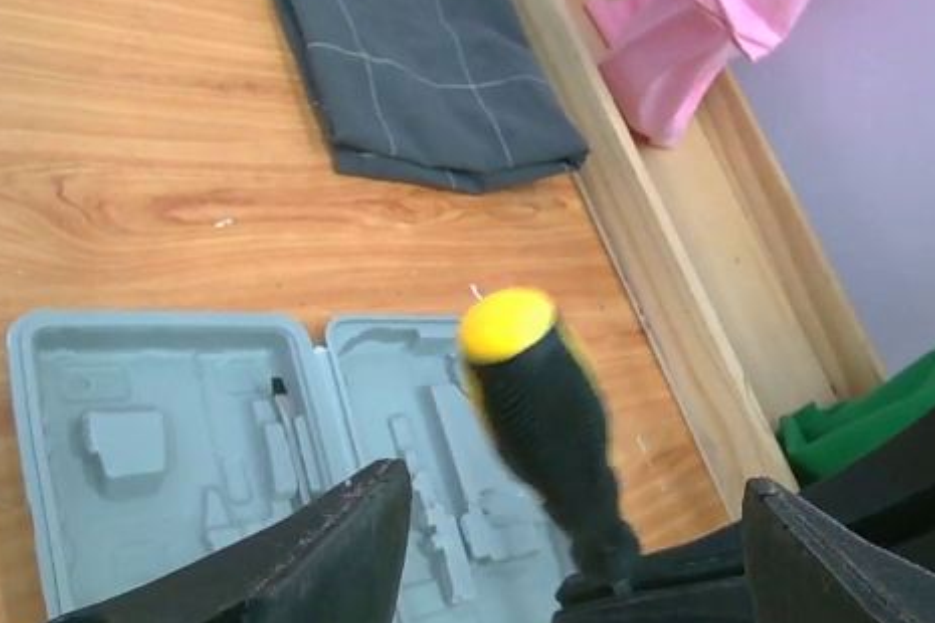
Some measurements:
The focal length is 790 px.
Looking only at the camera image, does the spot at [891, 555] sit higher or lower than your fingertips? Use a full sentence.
In the camera image, the spot at [891, 555] appears lower than the fingertips.

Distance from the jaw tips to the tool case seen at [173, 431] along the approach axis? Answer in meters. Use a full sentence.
The approach-axis offset between the TCP and the tool case seen at [173, 431] is 0.115 metres.

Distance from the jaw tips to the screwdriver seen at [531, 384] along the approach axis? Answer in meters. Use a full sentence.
The approach-axis offset between the TCP and the screwdriver seen at [531, 384] is 0.008 metres.

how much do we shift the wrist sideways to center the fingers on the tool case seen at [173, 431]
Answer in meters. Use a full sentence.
The lateral offset of the tool case seen at [173, 431] from the gripper fingertips is 0.174 metres left.

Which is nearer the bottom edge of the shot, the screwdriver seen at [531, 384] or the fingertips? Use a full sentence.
The fingertips are nearer the bottom of the shot than the screwdriver seen at [531, 384].

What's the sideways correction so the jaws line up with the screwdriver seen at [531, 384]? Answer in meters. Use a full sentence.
The side offset from the fingertips to the screwdriver seen at [531, 384] works out to 0.007 metres left.

